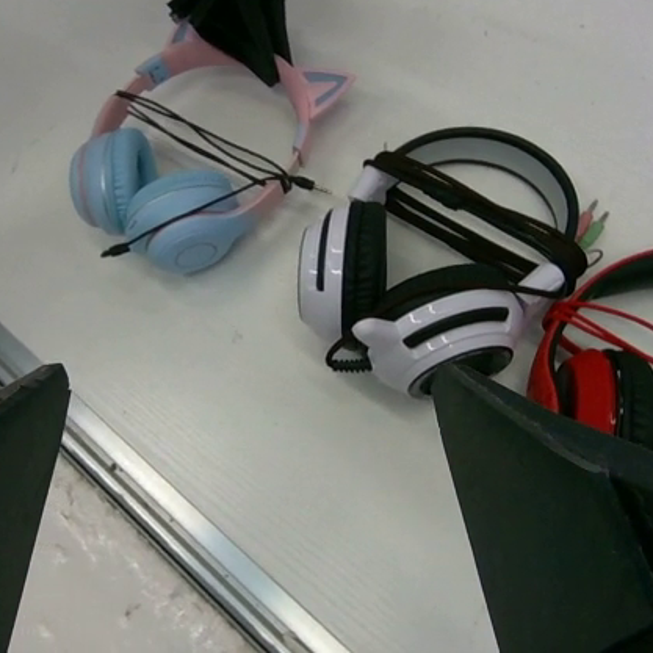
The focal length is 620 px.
The z-distance from the camera to the headphones @ column 465, row 312 is 34 centimeters.
The estimated width of the headphones @ column 465, row 312 is 14 centimeters.
The vector from the headphones @ column 465, row 312 to the pink headband @ column 313, row 90 has a length of 24 centimeters.
